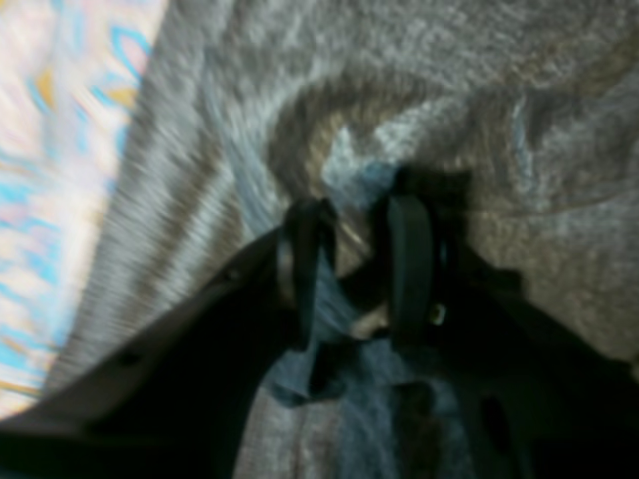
- camera range to the spot at column 568, row 220: 0.111 metres
- the spot at column 347, row 197 camera depth: 0.115 metres
- est. distance the spot at column 34, row 334 to the spot at column 138, row 173: 0.079 metres
- the spot at column 166, row 157 distance from viewpoint: 0.143 metres
- dist the spot at column 45, row 372 to the spot at column 568, row 220: 0.207 metres
- distance from camera to the spot at column 34, row 173: 0.155 metres
- the spot at column 166, row 157 to the spot at column 347, row 197 dist: 0.073 metres
